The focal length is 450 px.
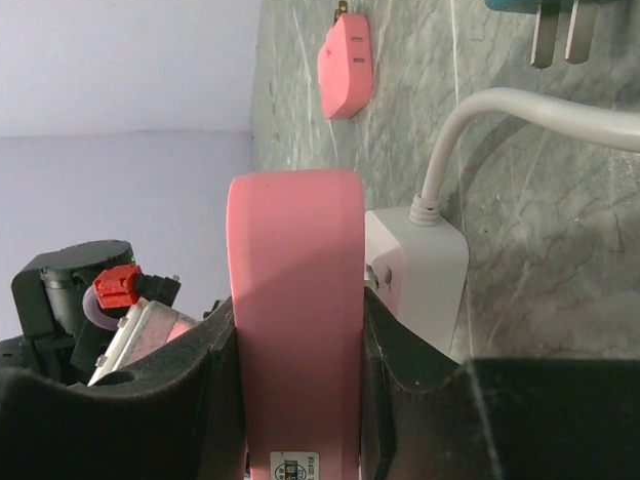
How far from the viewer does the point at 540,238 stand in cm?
14.7

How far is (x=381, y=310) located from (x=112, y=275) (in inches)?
6.45

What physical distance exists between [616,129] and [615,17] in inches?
1.84

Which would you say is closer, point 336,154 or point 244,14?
point 336,154

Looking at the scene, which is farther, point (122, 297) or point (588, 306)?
point (122, 297)

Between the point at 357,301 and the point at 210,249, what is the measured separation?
78.7cm

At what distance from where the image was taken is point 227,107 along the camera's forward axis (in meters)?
0.883

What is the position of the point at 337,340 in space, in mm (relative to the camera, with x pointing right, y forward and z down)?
(4, 103, 23)

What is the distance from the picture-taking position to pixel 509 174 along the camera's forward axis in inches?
6.26

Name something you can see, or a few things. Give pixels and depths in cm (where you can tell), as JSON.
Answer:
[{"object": "small pink adapter", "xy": [346, 63], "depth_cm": 27.2}, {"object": "marble table", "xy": [522, 260], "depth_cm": 15.7}, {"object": "pink plug", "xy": [296, 250], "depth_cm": 9.8}, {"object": "white power strip", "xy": [411, 271], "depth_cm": 18.4}, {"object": "teal plug", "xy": [554, 8]}]

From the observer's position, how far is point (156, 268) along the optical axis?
0.826 metres

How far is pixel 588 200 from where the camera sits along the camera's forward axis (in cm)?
12.7

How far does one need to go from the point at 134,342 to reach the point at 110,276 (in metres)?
0.044

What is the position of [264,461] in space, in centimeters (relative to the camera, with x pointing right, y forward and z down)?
(-1.4, 11.3, 5.6)

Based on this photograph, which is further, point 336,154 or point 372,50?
point 336,154

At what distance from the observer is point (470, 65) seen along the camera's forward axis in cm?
17.6

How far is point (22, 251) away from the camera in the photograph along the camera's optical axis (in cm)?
78.7

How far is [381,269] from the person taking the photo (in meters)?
0.197
